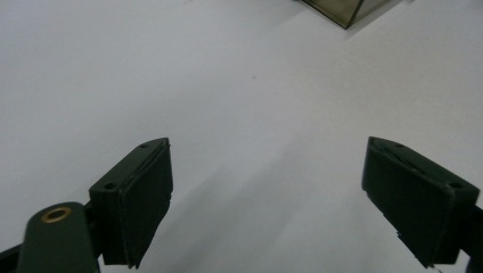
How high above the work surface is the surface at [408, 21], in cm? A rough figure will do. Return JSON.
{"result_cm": 0}
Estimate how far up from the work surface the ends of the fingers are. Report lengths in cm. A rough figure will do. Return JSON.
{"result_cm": 3}
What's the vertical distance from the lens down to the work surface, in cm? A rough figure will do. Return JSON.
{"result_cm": 13}
